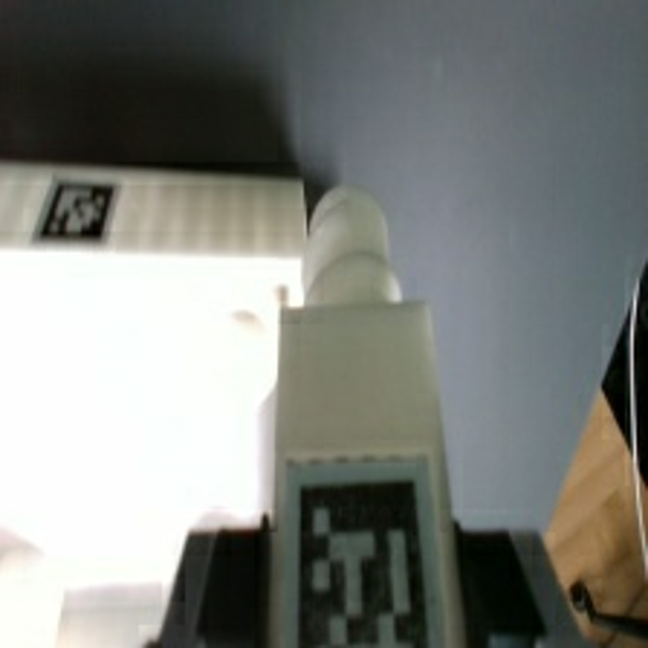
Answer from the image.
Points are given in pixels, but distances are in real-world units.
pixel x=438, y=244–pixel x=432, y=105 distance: 40 millimeters
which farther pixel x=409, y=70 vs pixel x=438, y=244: Pixel x=438, y=244
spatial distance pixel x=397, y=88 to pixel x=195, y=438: 138 millimeters
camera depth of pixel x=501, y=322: 236 millimeters
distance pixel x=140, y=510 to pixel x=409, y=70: 186 millimeters
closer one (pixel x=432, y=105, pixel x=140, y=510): Pixel x=432, y=105
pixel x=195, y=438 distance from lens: 232 millimeters
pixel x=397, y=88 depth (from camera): 183 millimeters
